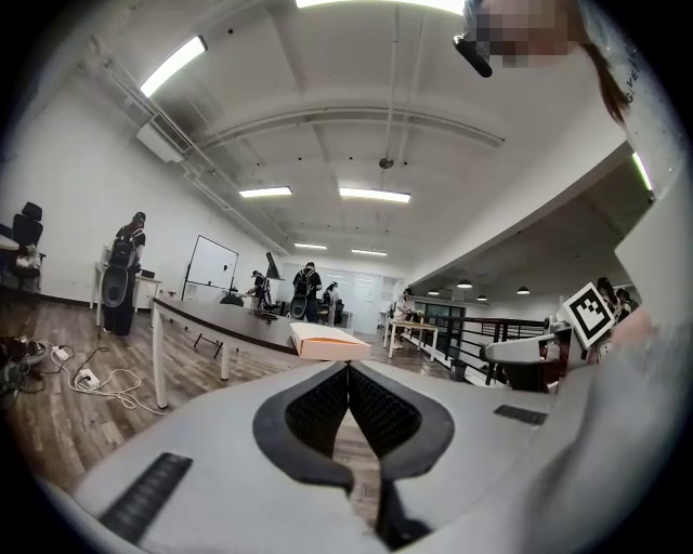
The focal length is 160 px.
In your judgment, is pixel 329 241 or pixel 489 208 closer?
pixel 489 208

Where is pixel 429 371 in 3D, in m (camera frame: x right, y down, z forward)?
(1.403, 1.617, 2.389)

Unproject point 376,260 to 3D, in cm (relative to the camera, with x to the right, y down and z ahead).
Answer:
(112.5, -62.1, 613.3)

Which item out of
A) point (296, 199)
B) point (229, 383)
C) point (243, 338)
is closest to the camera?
point (243, 338)

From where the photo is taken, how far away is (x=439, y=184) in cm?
292.9

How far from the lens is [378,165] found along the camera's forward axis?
2817 mm

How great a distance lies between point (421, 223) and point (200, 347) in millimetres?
5754

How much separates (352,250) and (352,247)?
52.1 cm

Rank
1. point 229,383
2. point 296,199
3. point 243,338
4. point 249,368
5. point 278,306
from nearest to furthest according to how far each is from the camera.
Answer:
point 243,338 → point 229,383 → point 249,368 → point 296,199 → point 278,306

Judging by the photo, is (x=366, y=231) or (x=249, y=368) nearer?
(x=249, y=368)

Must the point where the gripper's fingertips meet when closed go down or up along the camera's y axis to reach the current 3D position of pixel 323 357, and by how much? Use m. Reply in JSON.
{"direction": "down", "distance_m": 0.195}

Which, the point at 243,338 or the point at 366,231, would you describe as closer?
the point at 243,338

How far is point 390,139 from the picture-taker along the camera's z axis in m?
2.184

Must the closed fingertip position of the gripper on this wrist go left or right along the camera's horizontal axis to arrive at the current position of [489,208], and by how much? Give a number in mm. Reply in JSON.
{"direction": "right", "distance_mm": 2163}

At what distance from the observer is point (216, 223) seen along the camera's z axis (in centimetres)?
348.3

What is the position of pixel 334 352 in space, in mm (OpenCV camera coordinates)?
(-39, 237, 485)

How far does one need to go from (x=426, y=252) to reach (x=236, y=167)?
5660 millimetres

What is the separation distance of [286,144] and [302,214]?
279.1 cm

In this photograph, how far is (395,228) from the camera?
5.233 m

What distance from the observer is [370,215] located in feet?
15.512

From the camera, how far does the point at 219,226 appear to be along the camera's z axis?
3.609 metres

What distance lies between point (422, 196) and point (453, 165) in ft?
3.591

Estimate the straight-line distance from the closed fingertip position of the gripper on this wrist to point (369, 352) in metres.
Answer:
0.482

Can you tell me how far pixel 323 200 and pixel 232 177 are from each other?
254.8 cm

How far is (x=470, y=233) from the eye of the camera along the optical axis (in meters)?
2.483

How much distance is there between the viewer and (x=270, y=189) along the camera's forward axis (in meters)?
2.764

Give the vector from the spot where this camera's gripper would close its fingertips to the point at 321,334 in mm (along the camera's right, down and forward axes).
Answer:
(-103, 165, 482)
